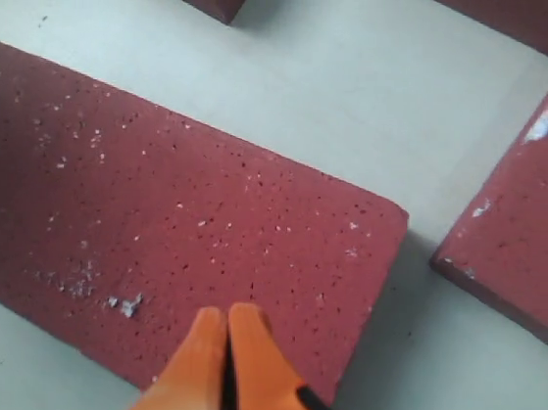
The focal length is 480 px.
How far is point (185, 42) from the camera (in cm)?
28.8
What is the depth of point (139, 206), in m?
0.225
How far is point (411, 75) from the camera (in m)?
0.255
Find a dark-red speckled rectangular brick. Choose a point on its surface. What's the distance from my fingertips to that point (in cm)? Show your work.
Where the fingertips would meet: at (230, 342), depth ≈ 12.0 cm
Dark-red speckled rectangular brick: at (75, 198), depth ≈ 23.2 cm
Ahead = object depth - fingertip depth = 23.2 - 12.0 = 11.2 cm
Right of the fingertips ≈ -7.4 cm
Down from the fingertips ≈ -4.0 cm
Distance = sqrt(ahead^2 + right^2 + down^2) = sqrt(11.2^2 + (-7.4)^2 + (-4.0)^2) = 14.0 cm
